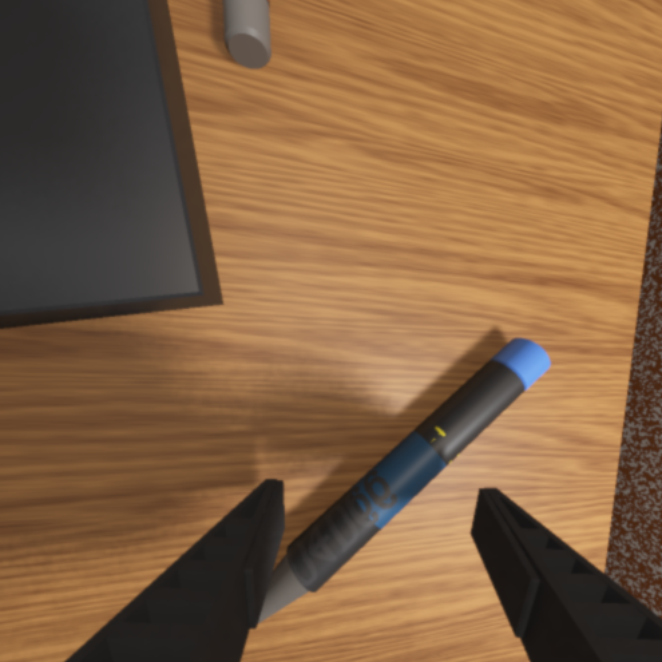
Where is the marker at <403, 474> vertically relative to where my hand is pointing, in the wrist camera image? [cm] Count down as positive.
-0.3
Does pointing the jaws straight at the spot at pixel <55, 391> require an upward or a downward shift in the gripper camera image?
up
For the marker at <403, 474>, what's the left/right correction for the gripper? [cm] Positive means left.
-0.9
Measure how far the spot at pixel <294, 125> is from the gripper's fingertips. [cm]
12.4
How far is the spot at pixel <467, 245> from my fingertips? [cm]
9.9
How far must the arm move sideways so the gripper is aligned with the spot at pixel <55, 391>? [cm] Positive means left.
+9.5
